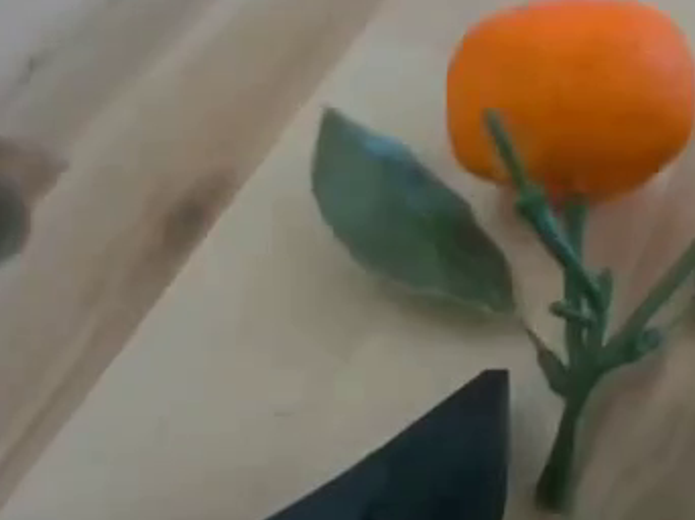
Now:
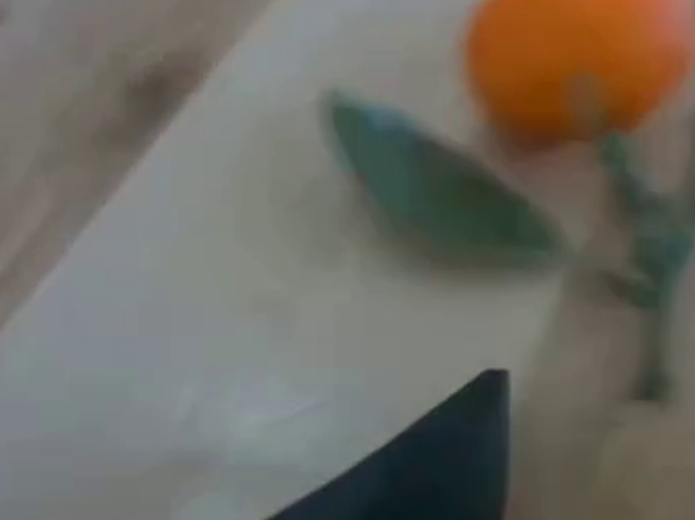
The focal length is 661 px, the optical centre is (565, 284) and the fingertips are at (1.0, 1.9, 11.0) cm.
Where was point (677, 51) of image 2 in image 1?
[676, 106]
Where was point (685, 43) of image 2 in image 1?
[687, 95]
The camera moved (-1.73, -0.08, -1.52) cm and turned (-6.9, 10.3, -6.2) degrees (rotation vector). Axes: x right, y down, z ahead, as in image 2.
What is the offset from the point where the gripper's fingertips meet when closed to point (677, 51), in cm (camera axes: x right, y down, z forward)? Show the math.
Same point in image 1: (676, 106)
Lens distortion: small
With the camera's turn undone = (676, 106) rotated by (6.9, -10.3, 6.2) degrees = (582, 28)
Shift in x = 582 - 677 = -95 px
Pixels from centre = 582 - 565 = 17 px
Depth = (focal length * move right - pixels from centre * move ahead) / shift = (661 * (-1.73) - 17 * (-1.52)) / (-95) = (-1143.53 - (-25.84)) / (-95) = -1117.69 / (-95) = 11.8 cm
Right of the camera = (x - centre x) * depth / focal length = (677 - 565) * 11.8 / 661 = 2.0 cm
Down from the camera = (y - centre y) * depth / focal length = (51 - 284) * 11.8 / 661 = -4.2 cm
From the fingertips = (right, down, depth) - fingertips = (2.0, -4.2, 11.8) - (1.0, 1.9, 11.0) = (1.0, -6.1, 0.8) cm
Is that point where the fingertips would close? no
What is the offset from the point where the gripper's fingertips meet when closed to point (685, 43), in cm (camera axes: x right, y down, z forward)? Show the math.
Same point in image 1: (687, 95)
Lens distortion: small
With the camera's turn undone = (687, 95) rotated by (6.9, -10.3, 6.2) degrees = (594, 19)
Shift in x = 594 - 685 = -91 px
Pixels from centre = 594 - 565 = 29 px
Depth = (focal length * move right - pixels from centre * move ahead) / shift = (661 * (-1.73) - 29 * (-1.52)) / (-91) = (-1143.53 - (-44.08)) / (-91) = -1099.45 / (-91) = 12.1 cm
Right of the camera = (x - centre x) * depth / focal length = (685 - 565) * 12.1 / 661 = 2.2 cm
Down from the camera = (y - centre y) * depth / focal length = (43 - 284) * 12.1 / 661 = -4.4 cm
From the fingertips = (right, down, depth) - fingertips = (2.2, -4.4, 12.1) - (1.0, 1.9, 11.0) = (1.2, -6.3, 1.1) cm
Is that point where the fingertips would close? no
